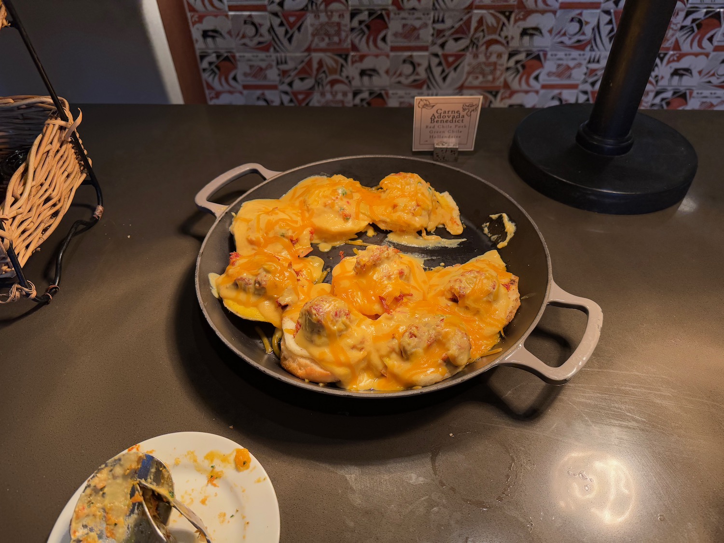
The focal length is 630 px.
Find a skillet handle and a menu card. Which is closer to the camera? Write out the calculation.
Skillet handle: at (577, 354), depth ≈ 56.9 cm
Menu card: at (445, 121), depth ≈ 81.5 cm
Depths: 56.9 < 81.5
Closer: skillet handle
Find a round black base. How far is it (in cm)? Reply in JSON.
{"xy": [602, 173], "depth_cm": 78.2}
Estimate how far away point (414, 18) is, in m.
0.911
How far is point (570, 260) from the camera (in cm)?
72.8
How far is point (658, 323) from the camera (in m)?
0.665
